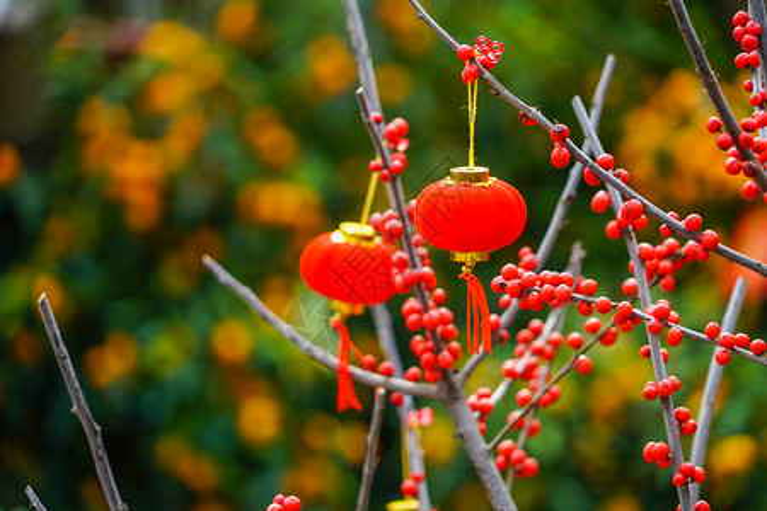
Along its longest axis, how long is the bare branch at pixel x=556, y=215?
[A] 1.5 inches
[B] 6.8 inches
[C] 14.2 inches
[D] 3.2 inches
B
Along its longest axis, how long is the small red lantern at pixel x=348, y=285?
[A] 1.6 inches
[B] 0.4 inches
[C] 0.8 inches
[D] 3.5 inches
D
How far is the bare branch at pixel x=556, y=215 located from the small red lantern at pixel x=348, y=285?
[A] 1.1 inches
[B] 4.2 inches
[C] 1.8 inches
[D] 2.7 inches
B
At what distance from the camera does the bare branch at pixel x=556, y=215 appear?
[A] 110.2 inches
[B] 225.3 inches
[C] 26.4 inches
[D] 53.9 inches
C
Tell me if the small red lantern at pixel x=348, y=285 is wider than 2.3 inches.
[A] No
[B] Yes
A
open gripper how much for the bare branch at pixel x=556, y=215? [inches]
0.2 inches
